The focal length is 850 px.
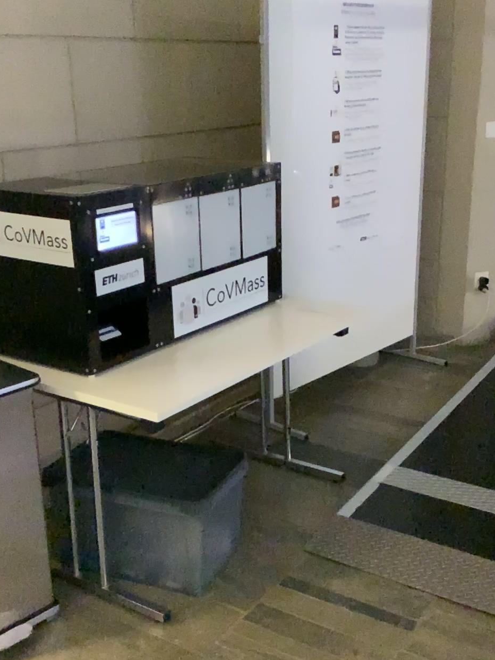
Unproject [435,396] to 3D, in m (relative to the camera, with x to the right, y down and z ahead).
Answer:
(0.91, 0.32, 4.08)

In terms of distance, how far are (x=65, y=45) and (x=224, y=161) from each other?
1.20m

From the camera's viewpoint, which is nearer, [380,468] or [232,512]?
[232,512]

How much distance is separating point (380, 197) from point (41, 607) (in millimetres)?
2539

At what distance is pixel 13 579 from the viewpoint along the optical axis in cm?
248

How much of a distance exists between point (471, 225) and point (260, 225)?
2.02m

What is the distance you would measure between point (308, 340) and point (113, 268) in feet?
2.34

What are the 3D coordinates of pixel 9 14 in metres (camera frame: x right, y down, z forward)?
(-0.84, -1.11, 3.04)

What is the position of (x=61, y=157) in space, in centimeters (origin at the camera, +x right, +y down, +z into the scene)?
(-73, -67, 335)

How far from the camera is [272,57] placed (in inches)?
134

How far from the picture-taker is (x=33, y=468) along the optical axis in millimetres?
2362

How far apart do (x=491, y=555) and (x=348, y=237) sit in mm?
1754

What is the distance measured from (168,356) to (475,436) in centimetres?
154

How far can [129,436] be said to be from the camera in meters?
2.83

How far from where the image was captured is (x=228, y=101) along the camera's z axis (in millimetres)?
4282

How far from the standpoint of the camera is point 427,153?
458 centimetres

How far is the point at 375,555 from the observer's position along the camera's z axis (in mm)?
2780

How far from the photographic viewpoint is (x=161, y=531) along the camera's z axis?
261cm

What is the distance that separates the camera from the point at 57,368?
2.51 meters
